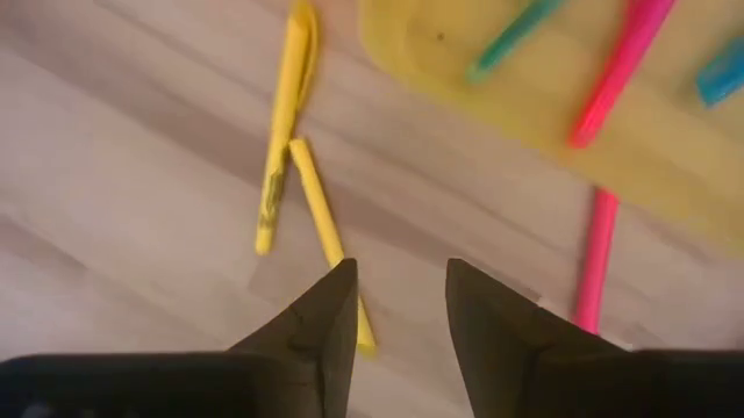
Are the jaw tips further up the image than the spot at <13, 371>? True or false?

True.

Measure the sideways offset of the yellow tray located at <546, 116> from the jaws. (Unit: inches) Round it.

Right: 3 inches.

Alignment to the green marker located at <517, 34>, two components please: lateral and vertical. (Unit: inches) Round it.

Right: 2 inches, up: 3 inches.

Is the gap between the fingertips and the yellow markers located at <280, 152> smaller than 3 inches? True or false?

False.

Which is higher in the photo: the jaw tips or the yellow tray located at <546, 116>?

The yellow tray located at <546, 116>.

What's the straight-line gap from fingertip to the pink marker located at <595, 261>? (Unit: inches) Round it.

6 inches.

